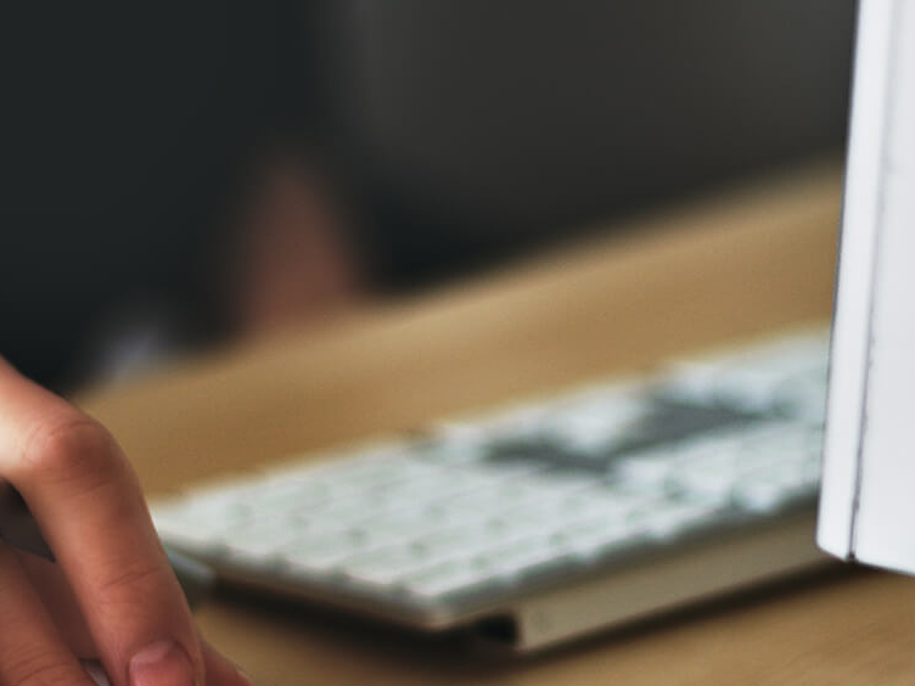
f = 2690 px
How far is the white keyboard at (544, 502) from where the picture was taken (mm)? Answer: 647
